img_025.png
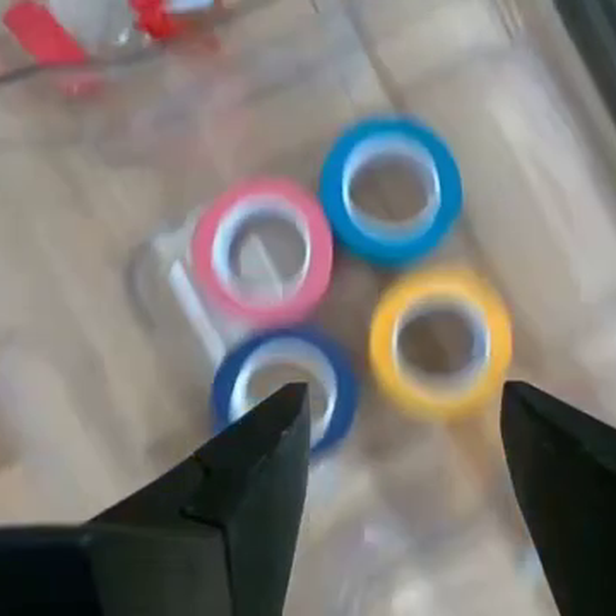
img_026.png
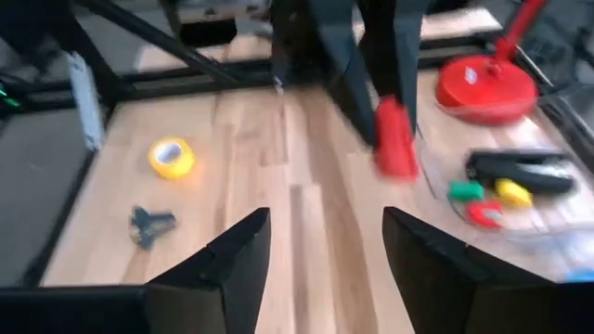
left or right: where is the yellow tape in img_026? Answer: left
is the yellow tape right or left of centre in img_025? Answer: right
